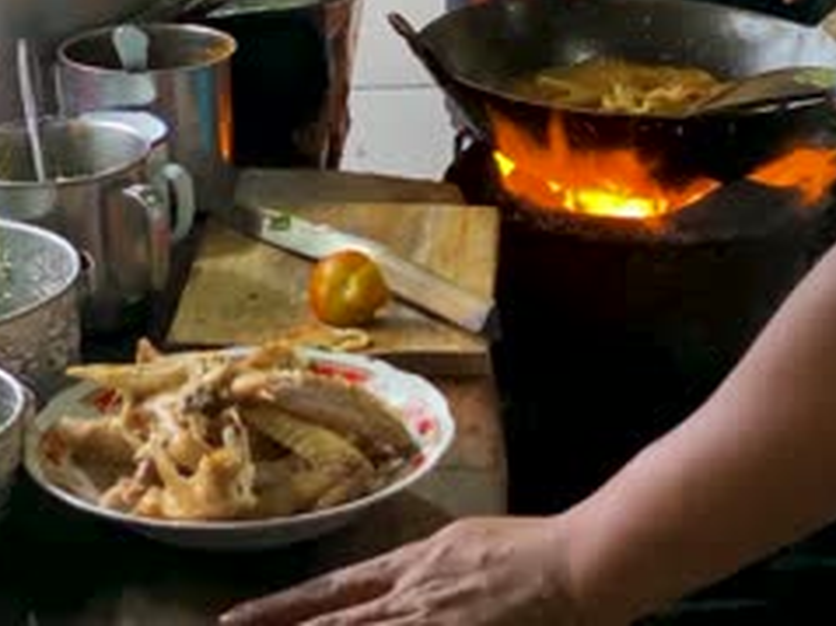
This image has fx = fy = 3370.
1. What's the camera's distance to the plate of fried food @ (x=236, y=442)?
approximately 2.03 m
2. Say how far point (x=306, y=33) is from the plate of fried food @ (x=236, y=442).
approximately 0.62 m
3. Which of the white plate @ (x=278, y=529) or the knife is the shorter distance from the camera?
the white plate
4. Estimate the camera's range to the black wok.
approximately 2.82 m
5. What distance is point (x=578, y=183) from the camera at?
approximately 2.65 m
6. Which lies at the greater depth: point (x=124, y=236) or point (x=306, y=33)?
point (x=306, y=33)
